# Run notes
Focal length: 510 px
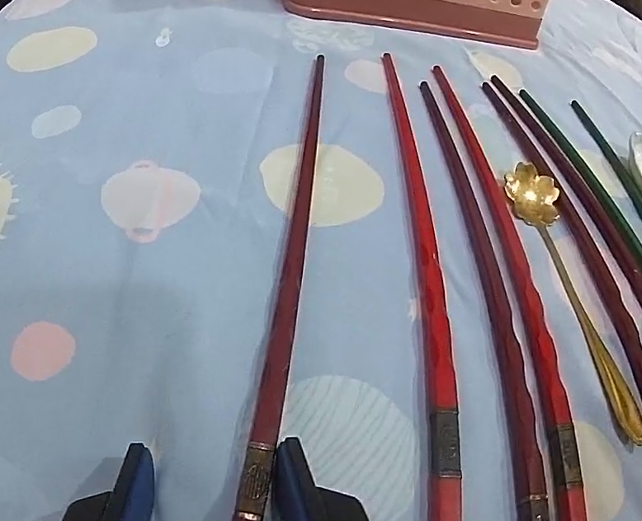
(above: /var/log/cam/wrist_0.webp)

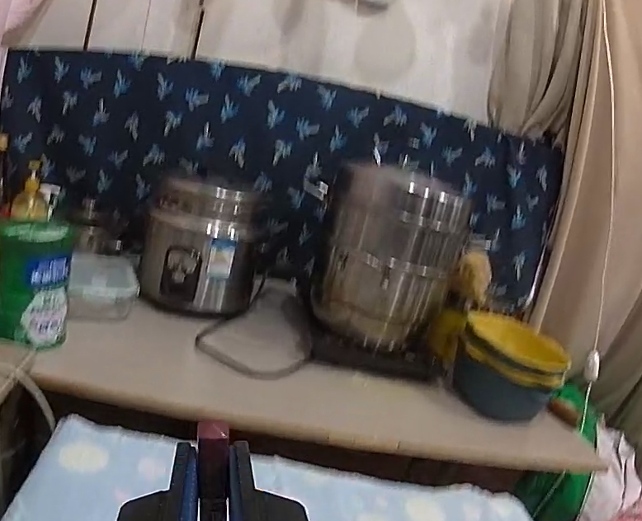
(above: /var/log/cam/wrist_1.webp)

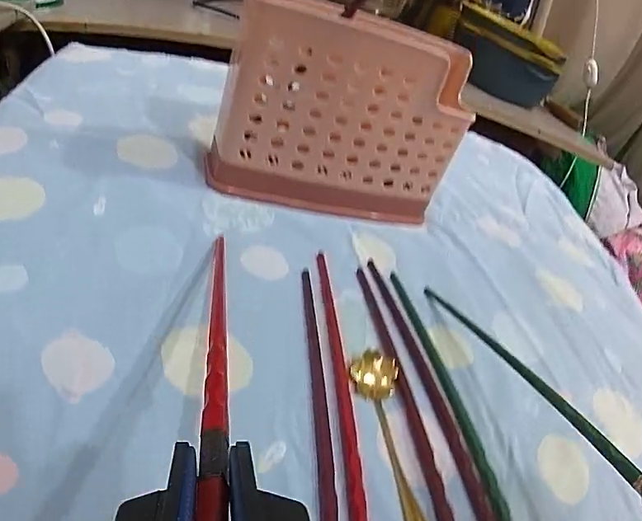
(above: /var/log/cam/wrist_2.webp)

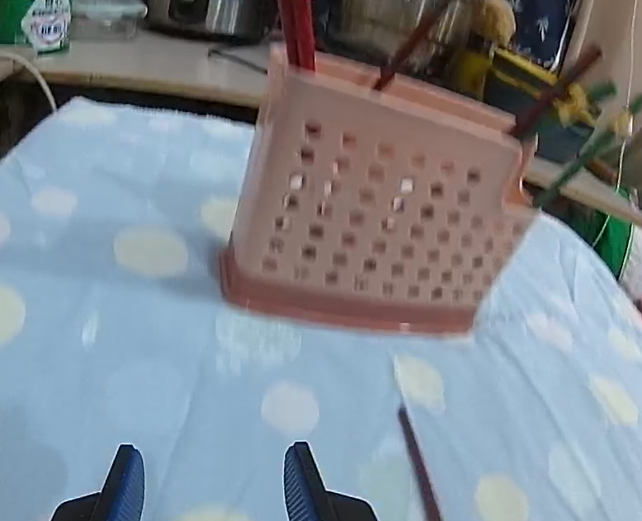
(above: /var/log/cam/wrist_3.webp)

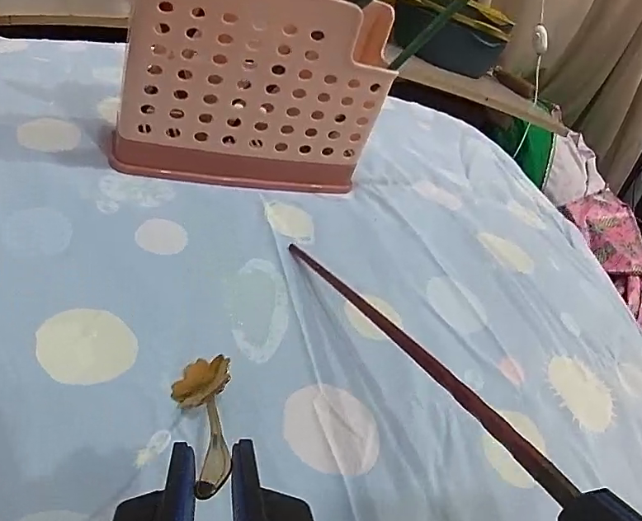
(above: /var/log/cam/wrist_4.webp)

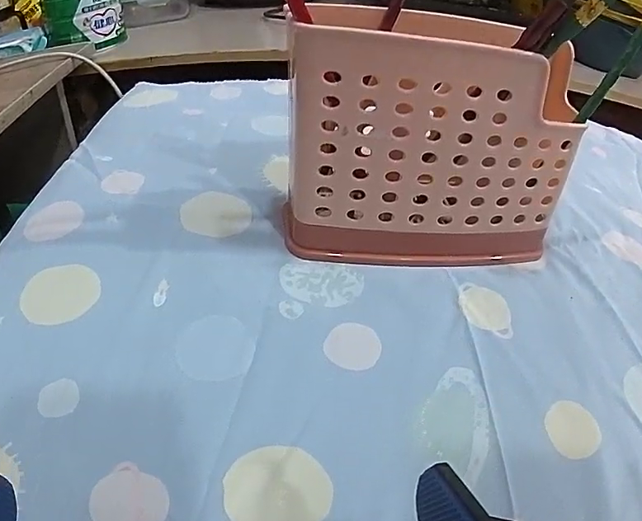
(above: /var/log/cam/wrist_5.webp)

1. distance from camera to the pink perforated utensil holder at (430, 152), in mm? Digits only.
275
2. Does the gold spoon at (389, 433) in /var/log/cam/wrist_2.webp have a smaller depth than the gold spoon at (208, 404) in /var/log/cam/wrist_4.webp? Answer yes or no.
no
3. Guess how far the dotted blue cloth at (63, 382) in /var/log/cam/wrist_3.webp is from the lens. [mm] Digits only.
213
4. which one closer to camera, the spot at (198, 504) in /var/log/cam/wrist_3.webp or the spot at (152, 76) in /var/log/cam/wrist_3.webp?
spot at (198, 504) in /var/log/cam/wrist_3.webp
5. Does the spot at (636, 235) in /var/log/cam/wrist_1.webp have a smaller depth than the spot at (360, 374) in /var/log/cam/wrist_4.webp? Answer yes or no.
no
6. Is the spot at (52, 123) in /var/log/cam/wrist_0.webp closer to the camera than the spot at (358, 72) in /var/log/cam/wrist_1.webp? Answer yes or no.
yes
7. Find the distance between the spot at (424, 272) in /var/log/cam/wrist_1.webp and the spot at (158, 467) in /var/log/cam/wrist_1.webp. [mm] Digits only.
571
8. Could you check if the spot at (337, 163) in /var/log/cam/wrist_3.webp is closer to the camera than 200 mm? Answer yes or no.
no
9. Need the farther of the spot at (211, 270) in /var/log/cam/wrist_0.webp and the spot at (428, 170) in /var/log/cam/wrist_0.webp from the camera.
spot at (428, 170) in /var/log/cam/wrist_0.webp
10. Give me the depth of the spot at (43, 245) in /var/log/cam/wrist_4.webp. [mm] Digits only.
242
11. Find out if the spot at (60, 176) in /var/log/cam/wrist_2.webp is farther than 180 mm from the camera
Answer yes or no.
yes
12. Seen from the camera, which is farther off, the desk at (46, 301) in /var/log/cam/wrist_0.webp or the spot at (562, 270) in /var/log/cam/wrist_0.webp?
spot at (562, 270) in /var/log/cam/wrist_0.webp
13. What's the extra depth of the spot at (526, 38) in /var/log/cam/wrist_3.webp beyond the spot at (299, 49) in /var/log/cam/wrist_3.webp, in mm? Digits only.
854
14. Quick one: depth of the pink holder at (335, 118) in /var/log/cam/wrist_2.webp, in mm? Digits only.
339
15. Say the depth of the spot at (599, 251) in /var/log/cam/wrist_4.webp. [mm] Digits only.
970
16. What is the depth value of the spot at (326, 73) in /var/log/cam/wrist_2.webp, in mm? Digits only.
318
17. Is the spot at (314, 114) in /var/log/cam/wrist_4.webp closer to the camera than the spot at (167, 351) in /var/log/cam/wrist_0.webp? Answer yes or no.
no
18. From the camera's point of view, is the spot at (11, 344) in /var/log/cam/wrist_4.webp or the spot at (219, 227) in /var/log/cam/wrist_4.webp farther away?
spot at (219, 227) in /var/log/cam/wrist_4.webp
